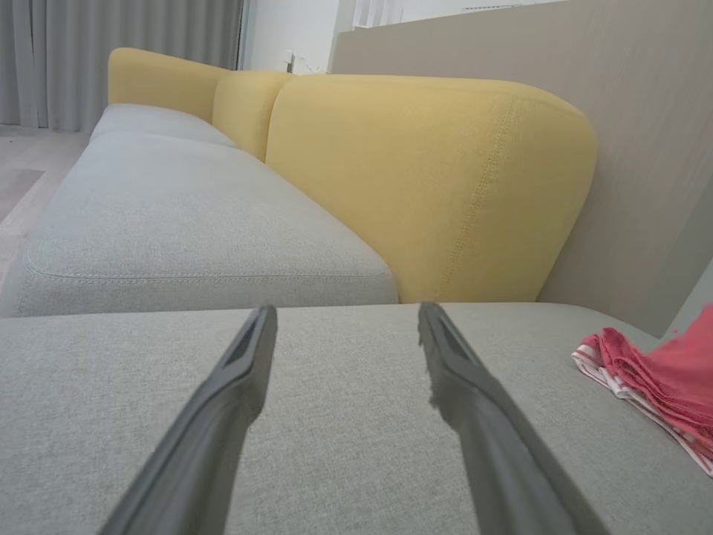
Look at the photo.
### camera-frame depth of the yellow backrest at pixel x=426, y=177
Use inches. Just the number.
26.1

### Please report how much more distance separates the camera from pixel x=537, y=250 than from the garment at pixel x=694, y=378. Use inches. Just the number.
14.5

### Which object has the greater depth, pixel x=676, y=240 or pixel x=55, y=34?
pixel x=55, y=34

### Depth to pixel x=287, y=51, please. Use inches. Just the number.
84.1

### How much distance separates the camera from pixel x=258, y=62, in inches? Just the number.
103.9

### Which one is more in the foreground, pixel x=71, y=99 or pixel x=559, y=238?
pixel x=559, y=238

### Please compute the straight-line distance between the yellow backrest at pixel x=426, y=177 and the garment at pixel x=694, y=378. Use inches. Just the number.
18.3

